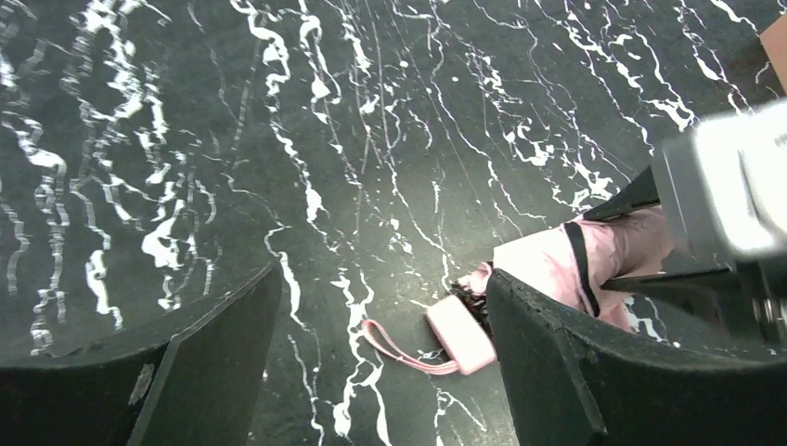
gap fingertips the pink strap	6.3 in
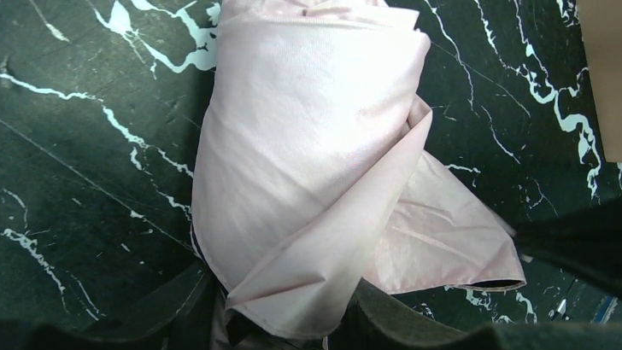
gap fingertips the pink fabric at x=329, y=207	2.2 in
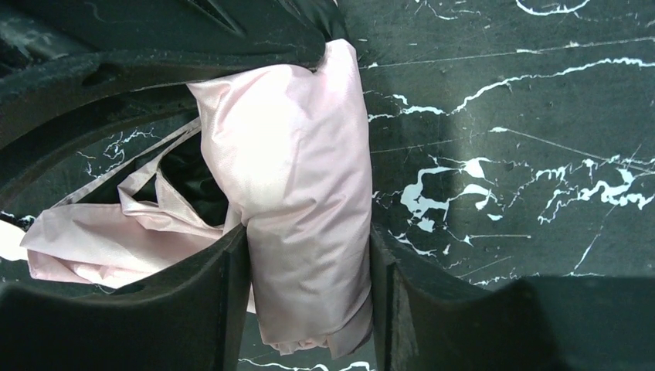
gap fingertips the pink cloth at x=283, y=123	2.3 in
